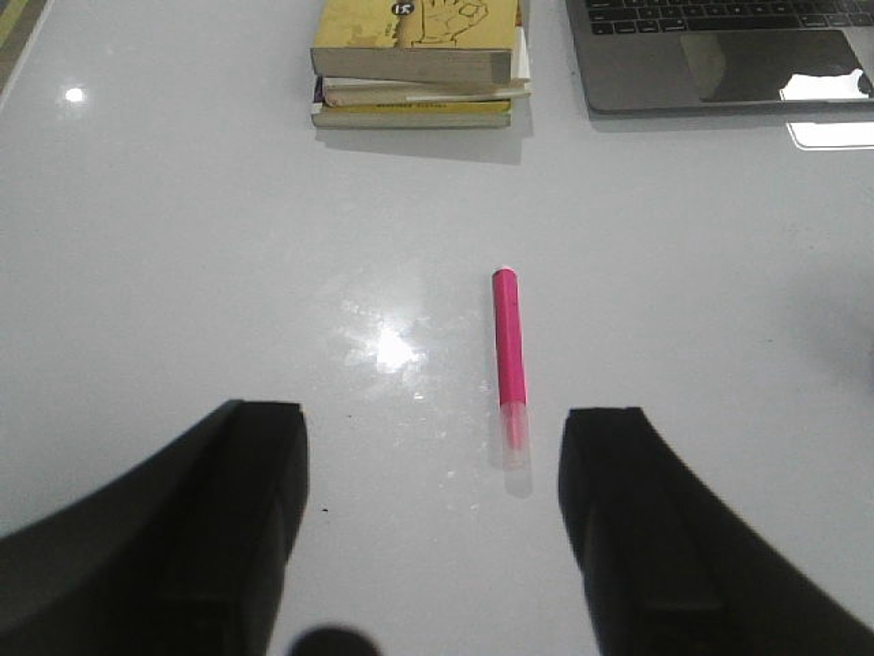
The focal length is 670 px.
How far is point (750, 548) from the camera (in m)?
0.08
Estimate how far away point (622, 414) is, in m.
0.11
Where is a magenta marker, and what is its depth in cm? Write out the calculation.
Pixel: (508, 327)
Endpoints: (504, 268), (517, 467)
Size in the image = sqrt((517 - 504)^2 + (467 - 268)^2) = 199 px
Real size: about 12.4 cm
Distance from the camera = focal length * real size / size in the image = 670 * 12.4 / 199 = 41.7 cm
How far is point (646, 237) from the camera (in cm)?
45.9
